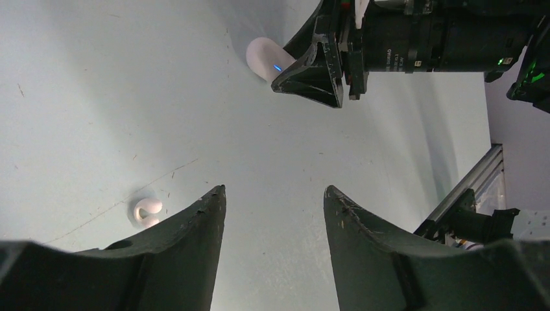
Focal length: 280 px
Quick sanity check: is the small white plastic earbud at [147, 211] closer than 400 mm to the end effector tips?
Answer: Yep
